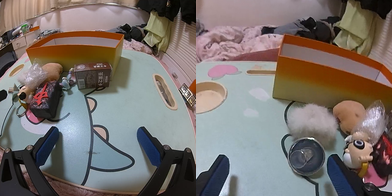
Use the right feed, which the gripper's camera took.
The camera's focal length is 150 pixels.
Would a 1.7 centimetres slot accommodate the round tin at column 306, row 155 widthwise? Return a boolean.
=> False
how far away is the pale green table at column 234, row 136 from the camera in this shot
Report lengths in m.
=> 0.160
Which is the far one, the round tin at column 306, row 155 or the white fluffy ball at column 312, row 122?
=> white fluffy ball
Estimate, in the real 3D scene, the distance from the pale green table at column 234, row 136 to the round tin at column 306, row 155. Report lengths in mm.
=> 81
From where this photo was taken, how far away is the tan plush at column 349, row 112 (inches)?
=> 6.7
